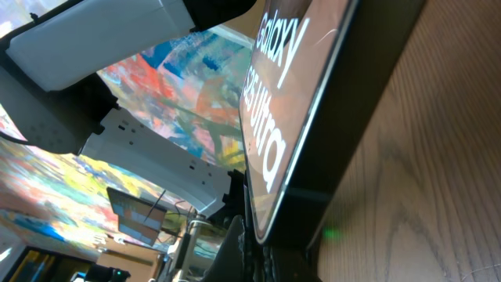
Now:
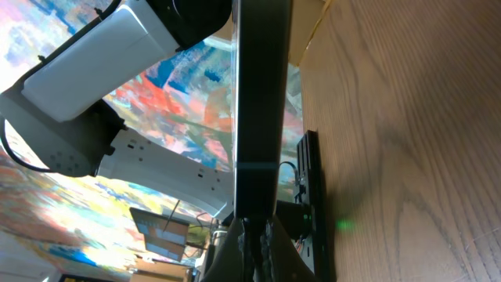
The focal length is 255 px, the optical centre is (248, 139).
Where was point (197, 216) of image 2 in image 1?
[176, 203]
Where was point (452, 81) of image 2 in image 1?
[467, 105]
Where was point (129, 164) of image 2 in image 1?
[117, 147]
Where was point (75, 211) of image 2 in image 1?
[48, 184]
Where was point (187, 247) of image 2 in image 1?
[161, 233]
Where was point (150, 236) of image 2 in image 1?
[125, 217]
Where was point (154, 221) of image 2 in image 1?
[131, 203]
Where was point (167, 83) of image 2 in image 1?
[163, 64]
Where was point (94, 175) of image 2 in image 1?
[77, 153]
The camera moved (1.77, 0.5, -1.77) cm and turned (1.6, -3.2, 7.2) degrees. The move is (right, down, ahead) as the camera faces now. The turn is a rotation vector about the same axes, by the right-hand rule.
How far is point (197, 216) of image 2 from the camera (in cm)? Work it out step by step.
In image 1: (176, 203)
Lens distortion: small
With the camera's turn undone = (176, 203) rotated by (-1.6, 3.2, -7.2) degrees = (200, 217)
Shift in x = 200 − 197 = 3 px, too small to triangulate
Depth ≈ 179.9 cm
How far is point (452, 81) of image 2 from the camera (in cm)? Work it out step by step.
In image 1: (467, 105)
Lens distortion: small
With the camera's turn undone = (467, 105) rotated by (-1.6, 3.2, -7.2) degrees = (486, 81)
Shift in x = 486 − 452 = 34 px
Pixels from centre = 486 − 248 = 238 px
Depth = (focal length × move right − pixels from centre × move ahead) / shift = (255 × 1.77 − 238 × (-1.77)) / 34 = (451.35 − (-421.26)) / 34 = 872.61 / 34 = 25.7 cm
